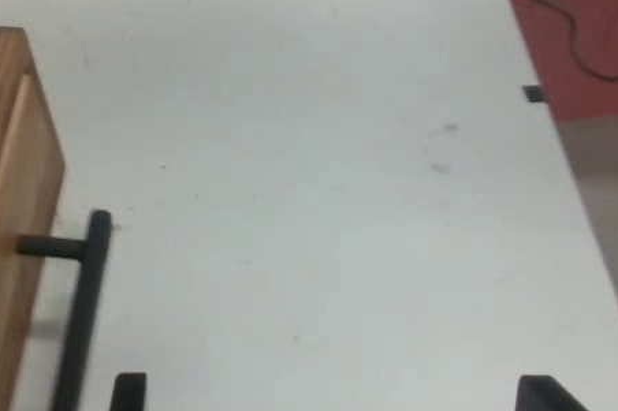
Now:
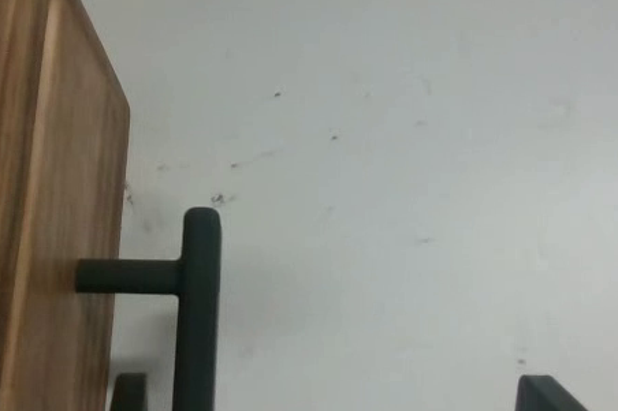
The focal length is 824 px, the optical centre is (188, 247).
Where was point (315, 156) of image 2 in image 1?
[183, 205]
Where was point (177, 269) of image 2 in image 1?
[81, 248]
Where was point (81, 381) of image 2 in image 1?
[11, 312]
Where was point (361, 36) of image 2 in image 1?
[222, 137]
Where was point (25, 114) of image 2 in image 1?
[1, 130]
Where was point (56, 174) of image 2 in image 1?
[14, 172]
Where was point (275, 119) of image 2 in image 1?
[160, 181]
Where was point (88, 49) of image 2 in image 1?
[42, 113]
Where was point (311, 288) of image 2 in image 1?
[170, 284]
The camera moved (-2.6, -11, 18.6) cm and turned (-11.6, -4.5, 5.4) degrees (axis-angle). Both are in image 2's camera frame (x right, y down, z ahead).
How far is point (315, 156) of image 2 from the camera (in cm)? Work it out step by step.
Same point in image 1: (183, 205)
Lens distortion: small
With the camera's turn undone = (183, 205) rotated by (11.6, 4.5, -5.4) degrees = (237, 31)
Parallax in y = 31 - 156 = -125 px
Pixels from centre = 31 - 247 = -216 px
Depth = (focal length * move down - pixels from centre * move ahead) / parallax = (824 * (-11) - (-216) * 18.6) / (-125) = (-9064 - (-4017.6)) / (-125) = -5046.4 / (-125) = 40.4 cm
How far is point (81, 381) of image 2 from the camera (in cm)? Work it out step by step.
Same point in image 1: (11, 312)
Lens distortion: small
With the camera's turn undone = (11, 312) rotated by (11.6, 4.5, -5.4) degrees = (76, 158)
Parallax in y = 158 - 381 = -223 px
Pixels from centre = 158 - 247 = -89 px
Depth = (focal length * move down - pixels from centre * move ahead) / parallax = (824 * (-11) - (-89) * 18.6) / (-223) = (-9064 - (-1655.4)) / (-223) = -7408.6 / (-223) = 33.2 cm
